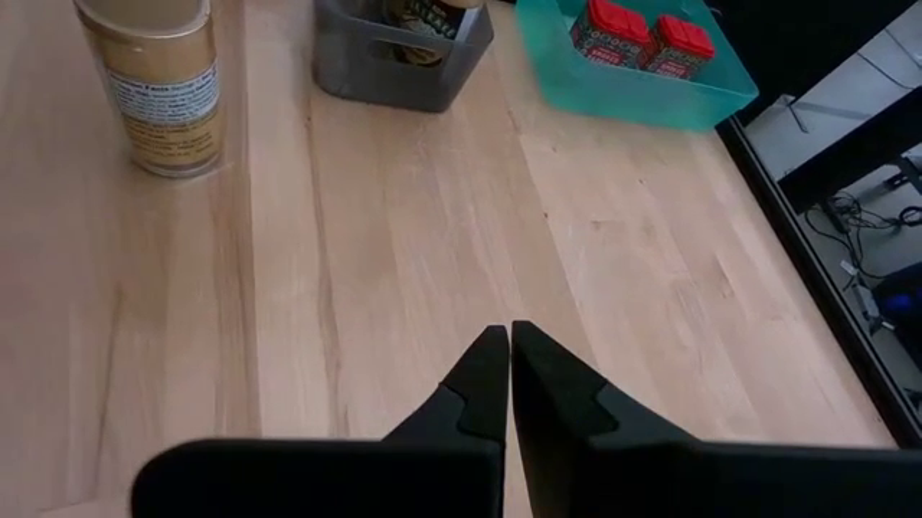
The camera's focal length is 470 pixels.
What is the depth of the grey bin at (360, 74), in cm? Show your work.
Physical span ≈ 12.8 cm
Opposite edges: (314, 50), (477, 61)
Span in pixels = √((477 - 314)² + (61 - 50)²) = 163 px
Distance from the camera = focal length · physical span / span in pixels = 470 · 12.8 / 163 = 36.9 cm
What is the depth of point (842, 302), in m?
0.478
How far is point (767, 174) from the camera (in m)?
0.543
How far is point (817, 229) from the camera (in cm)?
217.6
